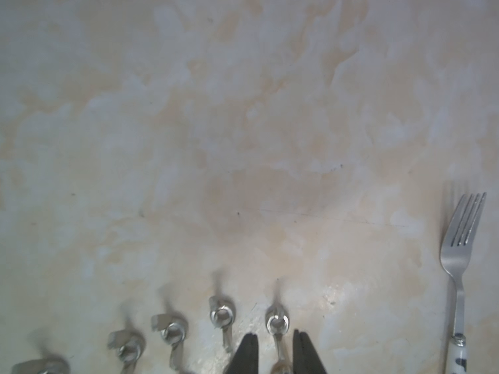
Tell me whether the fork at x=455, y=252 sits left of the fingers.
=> No
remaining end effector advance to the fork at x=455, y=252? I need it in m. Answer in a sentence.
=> It's 0.064 meters.
